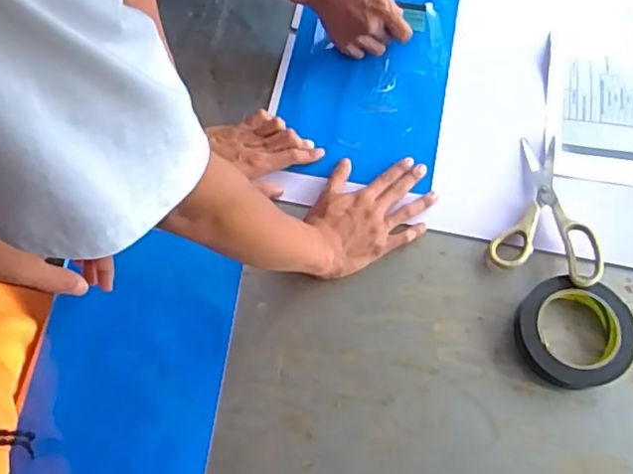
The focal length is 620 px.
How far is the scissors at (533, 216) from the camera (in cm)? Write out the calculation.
Opposite edges: (521, 138), (591, 285)
Physical span across the view ~ 17.9 cm
Apparent span = sqrt((591 - 521)**2 + (285 - 138)**2) = 163 px
Distance from the camera = focal length * physical span / apparent span = 620 * 17.9 / 163 = 68.1 cm
